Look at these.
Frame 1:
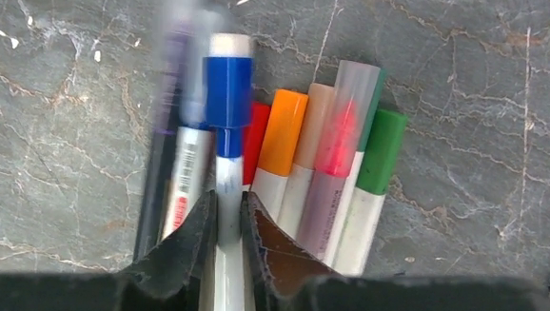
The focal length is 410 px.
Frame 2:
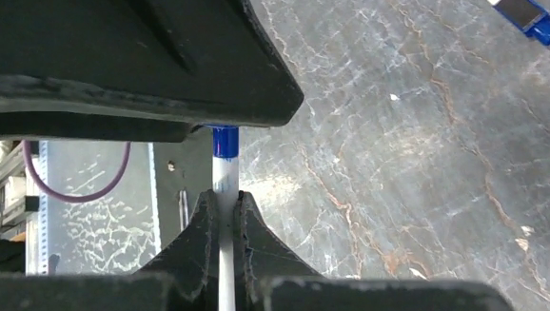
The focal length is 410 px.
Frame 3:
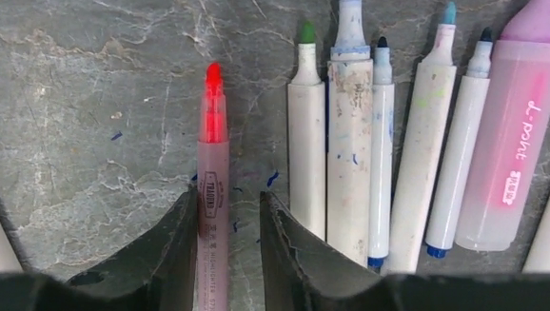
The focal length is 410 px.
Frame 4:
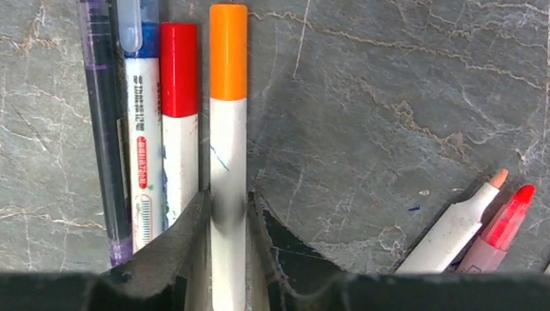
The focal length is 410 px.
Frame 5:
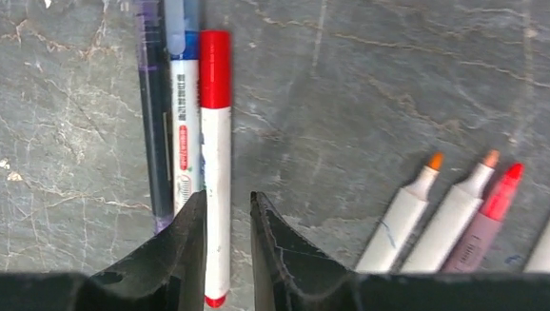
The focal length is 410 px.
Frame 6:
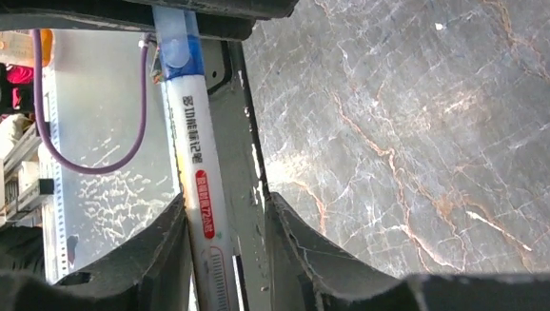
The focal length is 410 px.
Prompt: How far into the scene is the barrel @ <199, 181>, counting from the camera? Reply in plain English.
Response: It's 11.2 cm away.

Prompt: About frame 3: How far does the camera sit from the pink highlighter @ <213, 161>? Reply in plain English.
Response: 13.7 cm from the camera.

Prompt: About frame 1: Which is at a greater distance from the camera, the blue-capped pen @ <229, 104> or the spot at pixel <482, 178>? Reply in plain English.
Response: My answer is the spot at pixel <482, 178>.

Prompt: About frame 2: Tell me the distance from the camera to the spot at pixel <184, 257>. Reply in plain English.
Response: Approximately 8.5 cm.

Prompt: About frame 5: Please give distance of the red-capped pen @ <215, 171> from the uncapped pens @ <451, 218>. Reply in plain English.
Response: Somewhere around 10.5 cm.

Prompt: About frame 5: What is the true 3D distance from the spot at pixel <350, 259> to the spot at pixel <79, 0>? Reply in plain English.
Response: Somewhere around 16.4 cm.

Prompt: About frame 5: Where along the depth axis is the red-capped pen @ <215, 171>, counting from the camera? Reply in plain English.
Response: The red-capped pen @ <215, 171> sits about 17.1 cm away.

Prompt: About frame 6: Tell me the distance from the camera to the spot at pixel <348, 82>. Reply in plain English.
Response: Approximately 29.4 cm.

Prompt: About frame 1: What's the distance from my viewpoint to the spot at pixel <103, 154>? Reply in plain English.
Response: About 15.5 cm.

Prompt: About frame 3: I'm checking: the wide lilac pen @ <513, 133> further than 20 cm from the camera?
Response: no

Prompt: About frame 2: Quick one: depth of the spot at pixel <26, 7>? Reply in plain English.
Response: I'd estimate 6.8 cm.

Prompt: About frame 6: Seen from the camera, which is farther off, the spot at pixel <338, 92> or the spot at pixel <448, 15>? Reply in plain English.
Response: The farther one is the spot at pixel <338, 92>.

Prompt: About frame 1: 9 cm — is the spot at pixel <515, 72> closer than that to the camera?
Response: no

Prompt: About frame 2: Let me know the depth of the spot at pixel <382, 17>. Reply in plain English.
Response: That's 28.7 cm.

